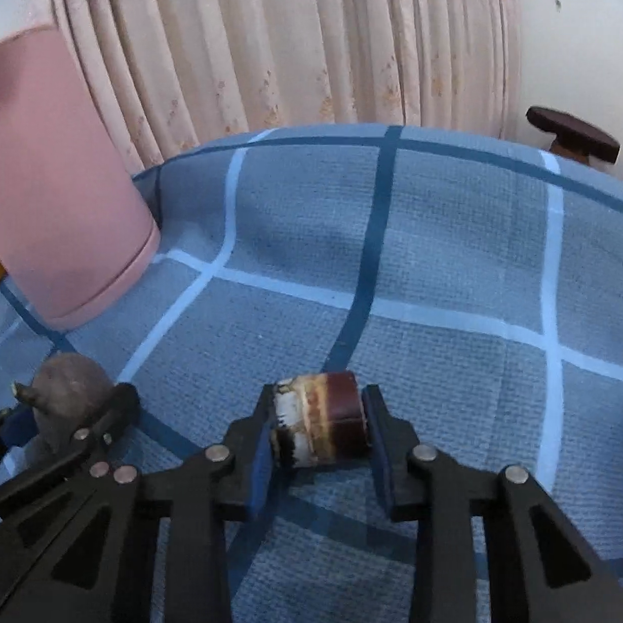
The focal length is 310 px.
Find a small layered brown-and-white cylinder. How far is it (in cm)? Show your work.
Pixel: (320, 419)
Edges: (275, 425), (364, 413)
Span in pixels = √((364 − 275)² + (425 − 413)²) = 90 px
Physical span ≈ 3.0 cm
Depth = focal length × physical span ÷ span in pixels = 310 × 3.0 ÷ 90 = 10.3 cm
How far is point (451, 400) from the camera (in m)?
0.120
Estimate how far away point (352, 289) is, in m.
0.167
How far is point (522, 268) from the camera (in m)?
0.143
